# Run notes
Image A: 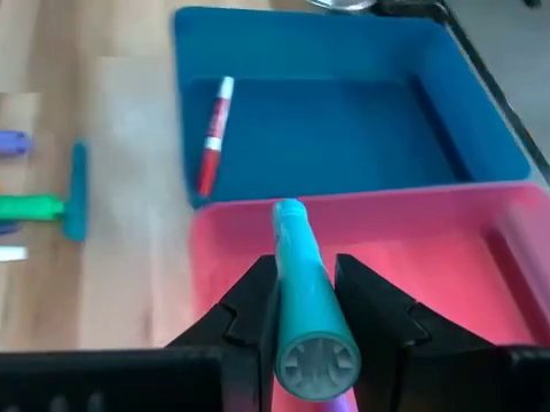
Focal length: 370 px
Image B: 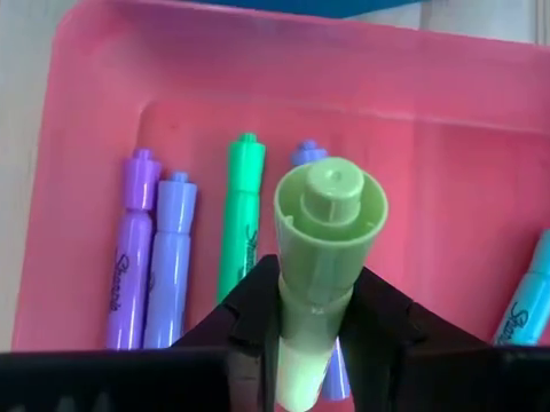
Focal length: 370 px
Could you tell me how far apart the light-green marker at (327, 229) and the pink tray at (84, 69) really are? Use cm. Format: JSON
{"estimate_cm": 12.2}
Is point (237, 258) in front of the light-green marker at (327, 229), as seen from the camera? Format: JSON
{"estimate": false}
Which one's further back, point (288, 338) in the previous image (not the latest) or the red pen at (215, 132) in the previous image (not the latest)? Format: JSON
{"estimate": "red pen at (215, 132) in the previous image (not the latest)"}
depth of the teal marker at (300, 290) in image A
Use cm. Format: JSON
{"estimate_cm": 8.9}
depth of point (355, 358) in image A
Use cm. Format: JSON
{"estimate_cm": 7.6}
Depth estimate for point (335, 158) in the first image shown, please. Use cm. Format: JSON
{"estimate_cm": 33.2}
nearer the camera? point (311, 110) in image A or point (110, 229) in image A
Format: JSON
{"estimate": "point (110, 229) in image A"}
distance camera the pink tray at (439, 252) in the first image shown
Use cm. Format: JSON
{"estimate_cm": 30.0}
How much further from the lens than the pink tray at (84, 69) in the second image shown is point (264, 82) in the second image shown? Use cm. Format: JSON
{"estimate_cm": 3.4}
